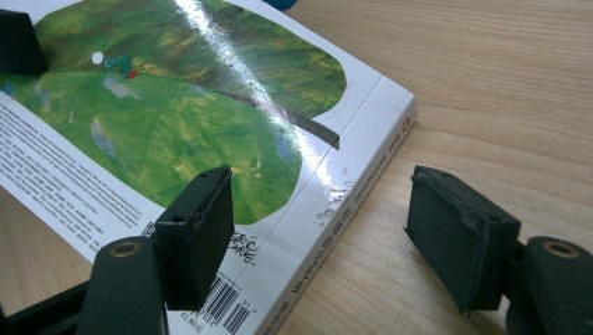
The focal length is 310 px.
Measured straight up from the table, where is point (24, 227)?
0 mm

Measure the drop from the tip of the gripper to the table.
23 mm

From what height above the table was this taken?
117 mm

